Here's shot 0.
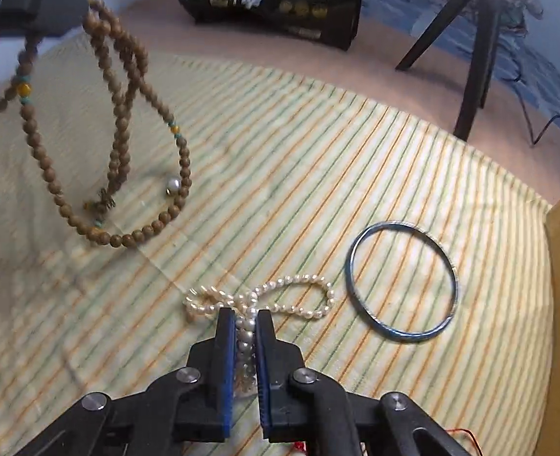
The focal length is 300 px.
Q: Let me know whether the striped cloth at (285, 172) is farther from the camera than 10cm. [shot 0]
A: yes
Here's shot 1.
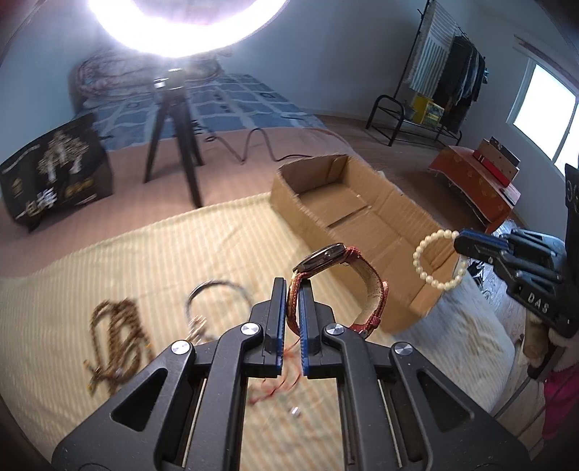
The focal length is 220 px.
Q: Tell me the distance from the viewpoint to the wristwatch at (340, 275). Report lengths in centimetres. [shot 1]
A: 25.9
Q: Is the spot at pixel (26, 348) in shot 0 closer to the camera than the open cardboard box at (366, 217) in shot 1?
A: yes
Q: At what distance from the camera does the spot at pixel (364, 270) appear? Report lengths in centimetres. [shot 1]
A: 12.7
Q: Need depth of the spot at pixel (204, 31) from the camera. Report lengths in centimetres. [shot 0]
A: 31.7
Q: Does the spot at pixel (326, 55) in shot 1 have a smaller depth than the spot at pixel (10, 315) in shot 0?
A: no
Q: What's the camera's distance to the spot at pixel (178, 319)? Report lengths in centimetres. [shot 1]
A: 19.6
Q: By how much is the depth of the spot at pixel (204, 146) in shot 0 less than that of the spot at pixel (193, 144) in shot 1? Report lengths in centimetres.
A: 14.5
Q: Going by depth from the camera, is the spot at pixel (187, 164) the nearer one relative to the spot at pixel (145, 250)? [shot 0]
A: no
